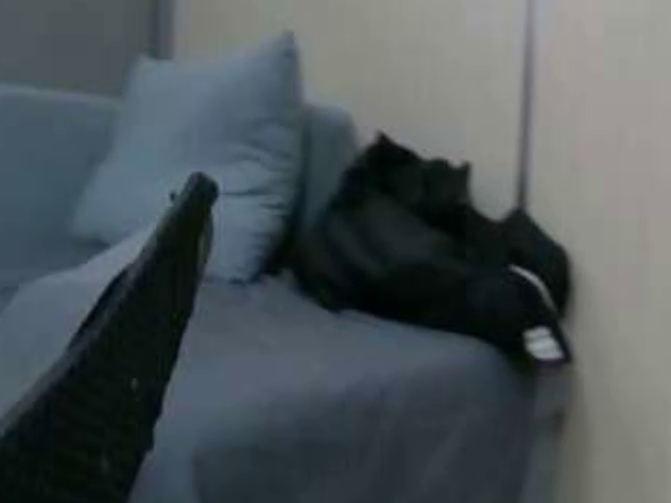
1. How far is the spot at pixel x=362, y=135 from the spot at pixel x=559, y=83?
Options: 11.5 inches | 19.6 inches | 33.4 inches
19.6 inches
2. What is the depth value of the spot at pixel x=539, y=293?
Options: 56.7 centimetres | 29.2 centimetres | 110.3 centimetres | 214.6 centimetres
110.3 centimetres
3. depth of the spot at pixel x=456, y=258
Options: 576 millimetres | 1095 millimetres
1095 millimetres
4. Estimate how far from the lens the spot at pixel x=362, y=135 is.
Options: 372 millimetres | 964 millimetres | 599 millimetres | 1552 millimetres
1552 millimetres
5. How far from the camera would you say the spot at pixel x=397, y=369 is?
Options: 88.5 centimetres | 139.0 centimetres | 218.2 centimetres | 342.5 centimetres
88.5 centimetres
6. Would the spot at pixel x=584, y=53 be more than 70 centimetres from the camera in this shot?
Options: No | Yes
Yes
